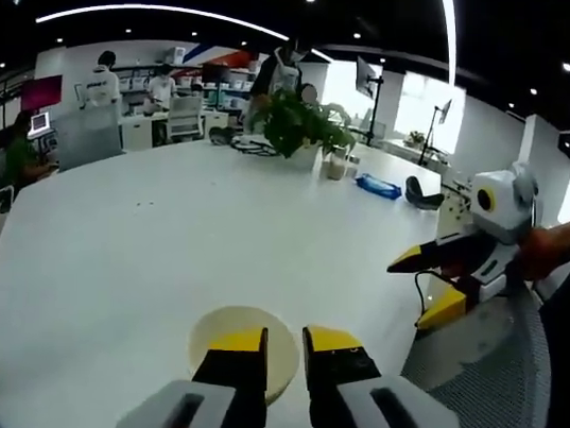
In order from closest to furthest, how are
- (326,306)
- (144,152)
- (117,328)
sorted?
(117,328), (326,306), (144,152)

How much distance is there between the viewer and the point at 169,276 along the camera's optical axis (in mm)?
307

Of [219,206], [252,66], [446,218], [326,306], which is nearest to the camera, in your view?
[326,306]

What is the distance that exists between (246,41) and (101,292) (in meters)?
6.652

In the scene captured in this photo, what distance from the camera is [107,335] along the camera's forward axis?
189 mm

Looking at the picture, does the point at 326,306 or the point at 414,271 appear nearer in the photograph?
the point at 414,271

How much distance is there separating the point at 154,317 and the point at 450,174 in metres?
6.027

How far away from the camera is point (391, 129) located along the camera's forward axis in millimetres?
5133

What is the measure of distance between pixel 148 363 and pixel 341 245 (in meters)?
0.402

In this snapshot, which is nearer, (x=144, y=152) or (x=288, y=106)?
(x=288, y=106)

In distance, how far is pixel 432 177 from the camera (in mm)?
1381

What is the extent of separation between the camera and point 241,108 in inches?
205.59

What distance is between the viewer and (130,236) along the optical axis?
14.49 inches

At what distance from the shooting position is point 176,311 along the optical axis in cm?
25.6

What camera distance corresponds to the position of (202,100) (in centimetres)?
270.0

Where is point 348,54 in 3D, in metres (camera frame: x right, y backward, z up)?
(1.730, -4.826, 4.350)

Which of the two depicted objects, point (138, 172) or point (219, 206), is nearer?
point (219, 206)

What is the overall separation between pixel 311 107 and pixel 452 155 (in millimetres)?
5441

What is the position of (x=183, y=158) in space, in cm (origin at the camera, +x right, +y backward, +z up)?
(-41.4, -83.5, 22.9)

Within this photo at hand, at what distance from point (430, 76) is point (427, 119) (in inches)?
46.86

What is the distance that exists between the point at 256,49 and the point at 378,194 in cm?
647.3

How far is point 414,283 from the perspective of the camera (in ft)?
1.222

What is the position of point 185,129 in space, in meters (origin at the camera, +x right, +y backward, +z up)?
(-1.349, -2.698, 1.167)
